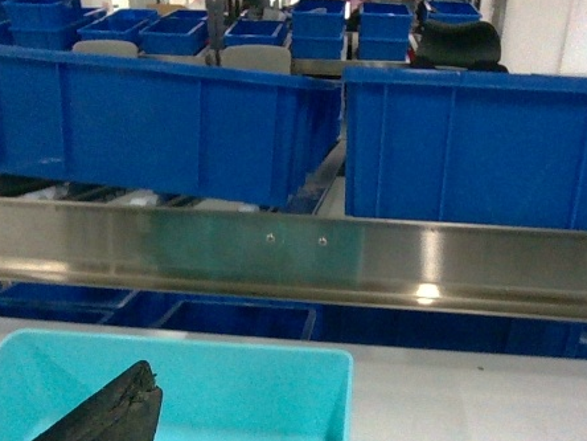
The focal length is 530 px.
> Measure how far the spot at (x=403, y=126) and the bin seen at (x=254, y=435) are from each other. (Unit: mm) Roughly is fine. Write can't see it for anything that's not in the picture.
My estimate is 332 millimetres.
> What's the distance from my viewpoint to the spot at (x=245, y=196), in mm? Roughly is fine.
716 millimetres or so.
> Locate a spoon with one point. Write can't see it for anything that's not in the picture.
can't see it
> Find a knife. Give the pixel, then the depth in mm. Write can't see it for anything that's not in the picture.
can't see it
